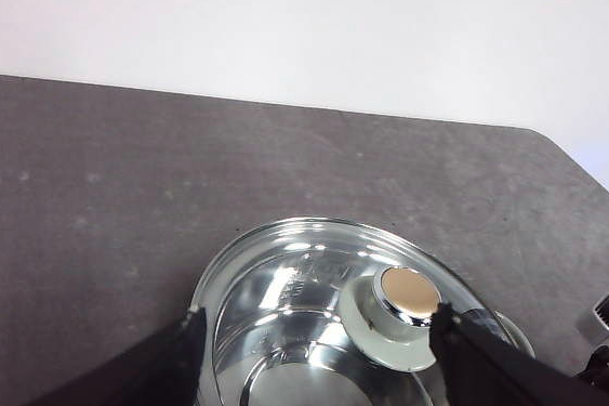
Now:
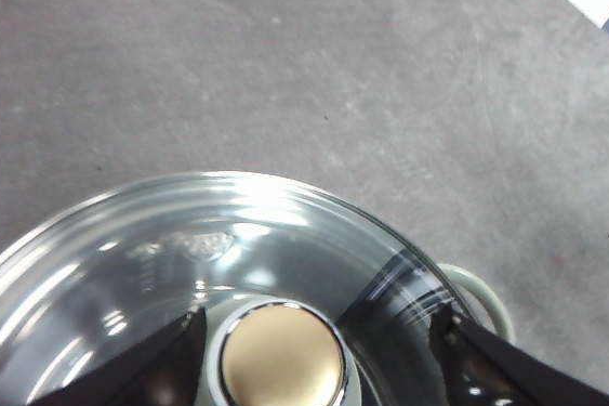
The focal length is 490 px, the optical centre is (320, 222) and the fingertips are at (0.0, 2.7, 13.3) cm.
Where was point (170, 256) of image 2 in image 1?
[312, 272]
